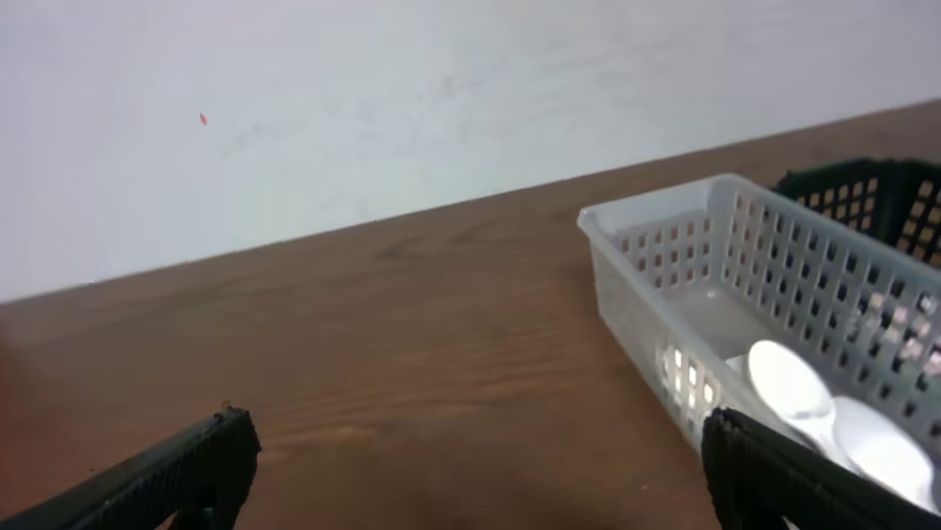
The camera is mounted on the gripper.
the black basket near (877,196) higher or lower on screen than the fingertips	Higher.
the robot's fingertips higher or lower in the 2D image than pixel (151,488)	Higher.
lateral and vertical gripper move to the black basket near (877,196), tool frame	29.6 cm right / 3.5 cm down.
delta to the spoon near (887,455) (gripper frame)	21.4 cm right / 12.4 cm down / 10.7 cm forward.
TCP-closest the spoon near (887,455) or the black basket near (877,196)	The spoon.
